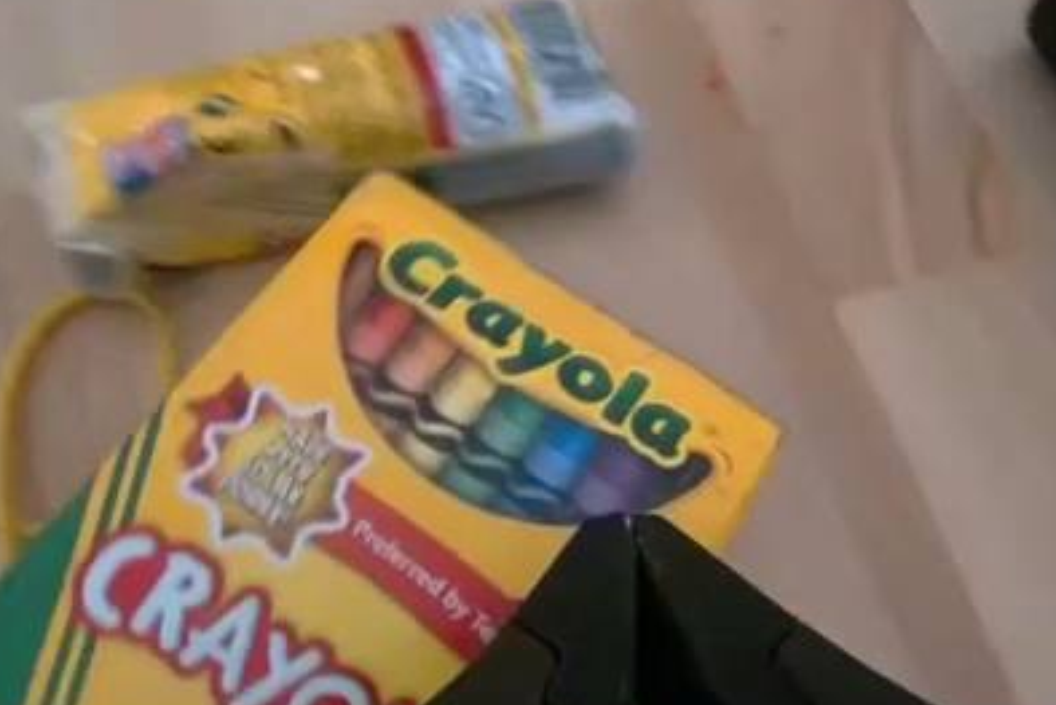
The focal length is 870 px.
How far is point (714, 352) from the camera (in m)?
0.15
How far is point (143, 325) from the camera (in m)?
0.14
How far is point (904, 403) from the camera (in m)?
0.15
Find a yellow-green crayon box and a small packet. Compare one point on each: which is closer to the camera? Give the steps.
Yellow-green crayon box: at (309, 537), depth ≈ 10.5 cm
Small packet: at (202, 162), depth ≈ 12.7 cm
Depths: 10.5 < 12.7
Answer: yellow-green crayon box
